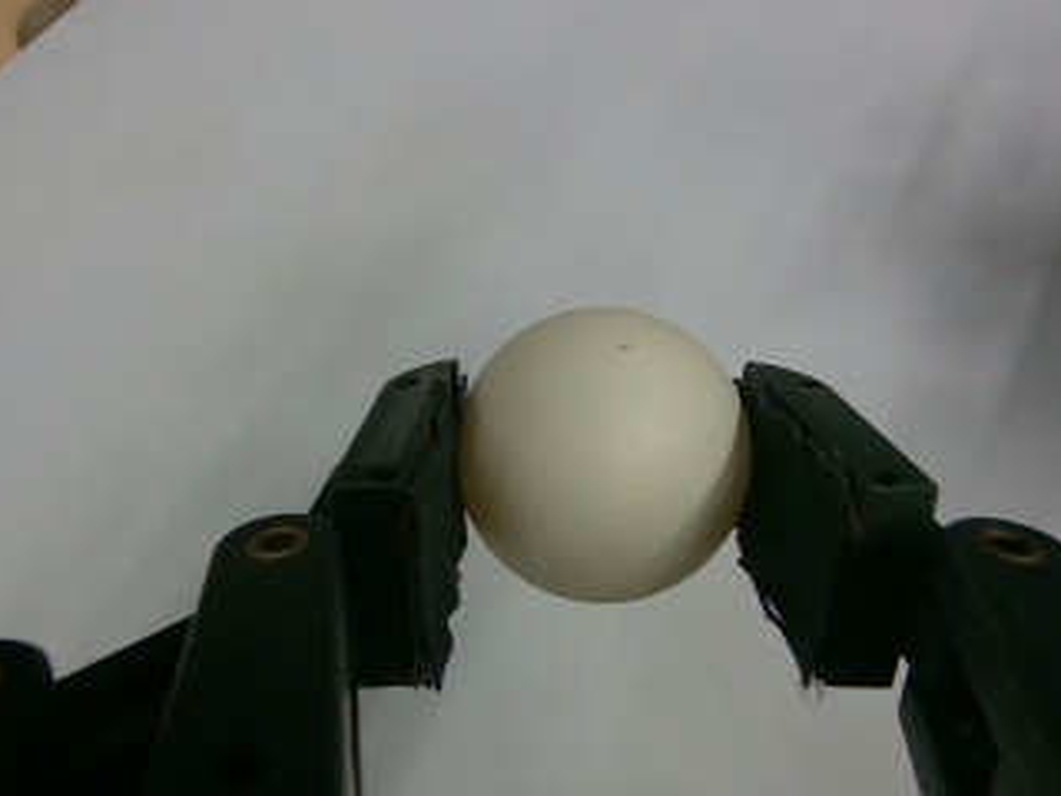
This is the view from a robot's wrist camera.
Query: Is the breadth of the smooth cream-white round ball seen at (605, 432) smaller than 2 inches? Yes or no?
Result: yes
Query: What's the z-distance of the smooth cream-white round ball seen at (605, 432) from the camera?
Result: roughly 8.0 centimetres
